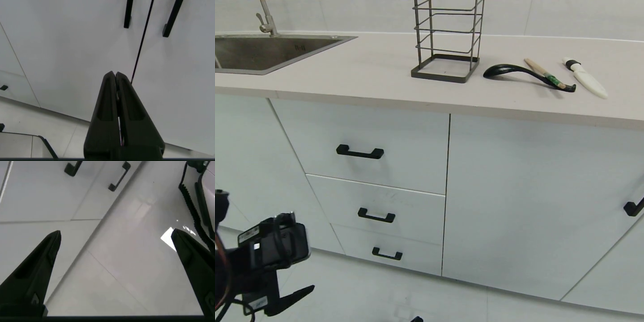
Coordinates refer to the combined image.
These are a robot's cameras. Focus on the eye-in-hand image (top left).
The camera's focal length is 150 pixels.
### What's the camera's distance to the white cabinet doors at (75, 49)?
Roughly 399 millimeters

### Let me know the depth of the spot at pixel (207, 35).
Roughly 280 millimeters

### is the spot at pixel (133, 15) behind the spot at pixel (57, 126) depth-wise
Answer yes or no.
No

### How much distance separates the camera from the spot at pixel (21, 85)?
Roughly 596 millimeters

### the camera and the spot at pixel (189, 30) less than 400 millimeters apart? Answer yes or no.
Yes

### Quick check: how far is the white cabinet doors at (75, 49) from the spot at pixel (57, 126)?
Roughly 497 millimeters

